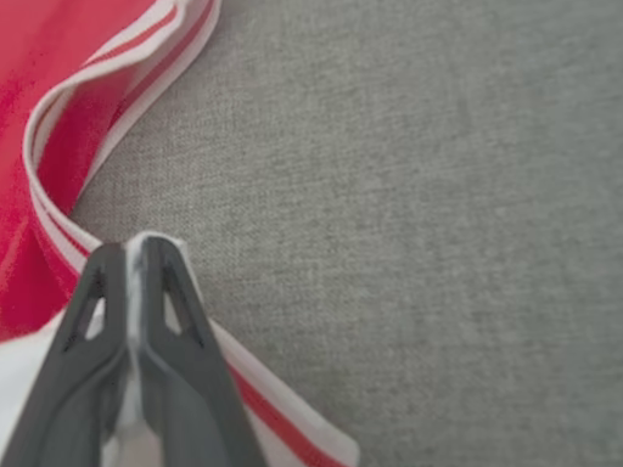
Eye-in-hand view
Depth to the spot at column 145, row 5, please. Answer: approx. 15.6 cm
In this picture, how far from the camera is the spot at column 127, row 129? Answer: approx. 15.0 cm
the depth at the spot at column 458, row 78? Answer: approx. 13.4 cm
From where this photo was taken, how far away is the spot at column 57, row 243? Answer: approx. 12.0 cm
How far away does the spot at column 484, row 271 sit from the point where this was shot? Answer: approx. 11.9 cm
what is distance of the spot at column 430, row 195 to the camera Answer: approx. 12.6 cm
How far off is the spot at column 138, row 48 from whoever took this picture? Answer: approx. 13.9 cm
